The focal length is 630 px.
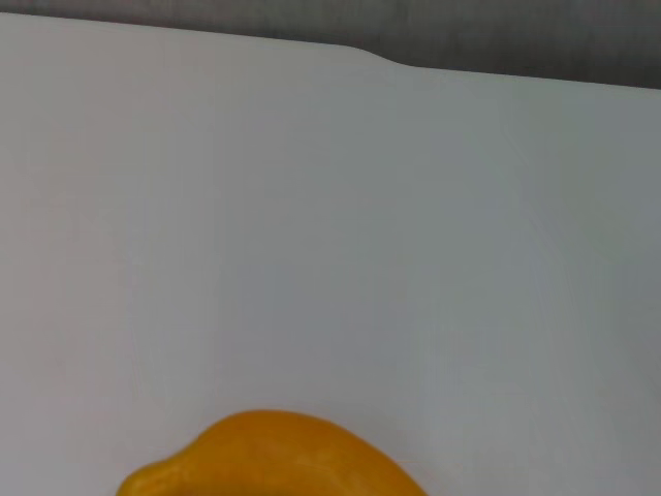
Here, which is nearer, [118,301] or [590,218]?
[118,301]

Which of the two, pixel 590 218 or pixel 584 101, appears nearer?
pixel 590 218

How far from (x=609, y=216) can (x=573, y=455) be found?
0.181 m

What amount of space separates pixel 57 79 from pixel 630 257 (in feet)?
1.324

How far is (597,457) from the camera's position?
10.83 inches

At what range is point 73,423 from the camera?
0.868 ft

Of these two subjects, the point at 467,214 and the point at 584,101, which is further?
the point at 584,101

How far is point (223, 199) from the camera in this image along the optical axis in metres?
0.377

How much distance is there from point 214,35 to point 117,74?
0.098 m

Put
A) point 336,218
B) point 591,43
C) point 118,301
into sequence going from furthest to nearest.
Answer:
point 591,43 > point 336,218 > point 118,301

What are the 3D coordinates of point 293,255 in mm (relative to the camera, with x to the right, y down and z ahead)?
(-16, 3, 348)

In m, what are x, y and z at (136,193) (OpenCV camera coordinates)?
(-0.111, -0.034, 0.374)

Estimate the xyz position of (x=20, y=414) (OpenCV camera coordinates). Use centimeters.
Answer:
(-12.7, 6.9, 26.5)

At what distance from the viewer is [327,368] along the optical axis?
296mm

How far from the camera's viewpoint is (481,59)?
0.547 metres

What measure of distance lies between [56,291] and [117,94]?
7.49 inches

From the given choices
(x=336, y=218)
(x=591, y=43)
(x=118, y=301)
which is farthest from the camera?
(x=591, y=43)

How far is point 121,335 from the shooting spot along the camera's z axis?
0.299 m

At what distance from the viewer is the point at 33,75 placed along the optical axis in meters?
0.459

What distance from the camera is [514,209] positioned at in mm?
396

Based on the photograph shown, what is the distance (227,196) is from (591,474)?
0.789 ft

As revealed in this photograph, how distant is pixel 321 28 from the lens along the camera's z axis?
52.9cm

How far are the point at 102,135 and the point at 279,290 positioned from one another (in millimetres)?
176
